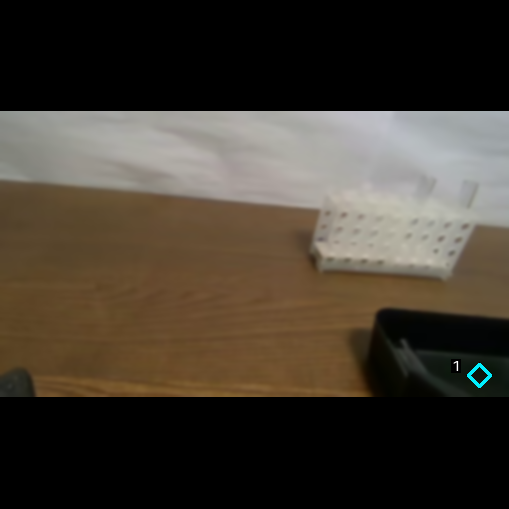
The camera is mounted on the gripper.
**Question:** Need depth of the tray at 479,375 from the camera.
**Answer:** 14 inches

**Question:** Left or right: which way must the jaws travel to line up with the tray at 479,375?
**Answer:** right

